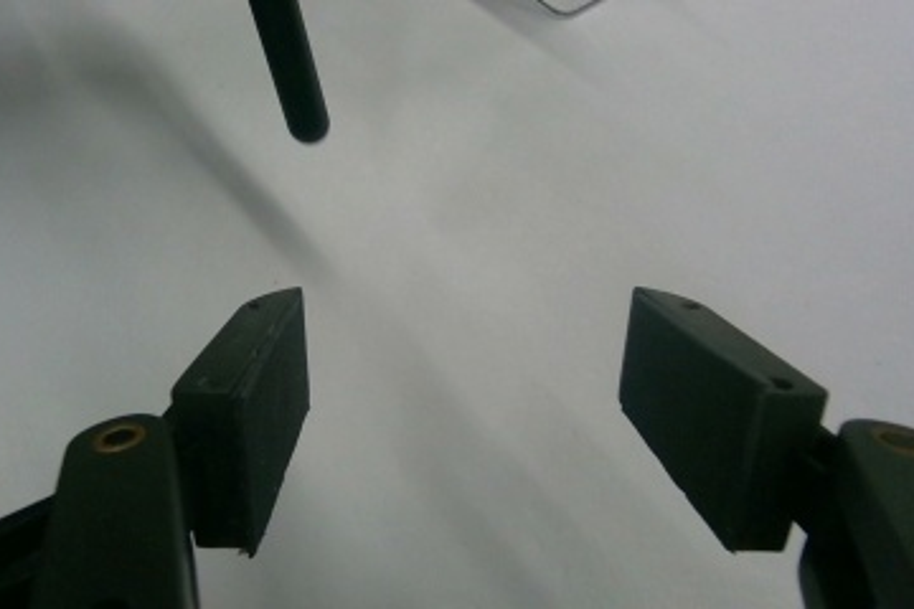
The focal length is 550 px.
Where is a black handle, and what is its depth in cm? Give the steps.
Position in the image: (288, 72)
Opposite edges: (273, 73), (314, 62)
Size in pixels = √((314 − 273)² + (73 − 62)²) = 42 px
Real size ≈ 1.1 cm
Depth = focal length × real size ÷ size in pixels = 550 × 1.1 ÷ 42 = 14.4 cm
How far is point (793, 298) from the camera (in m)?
0.178
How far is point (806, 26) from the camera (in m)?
0.236
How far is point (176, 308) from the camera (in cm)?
19.6
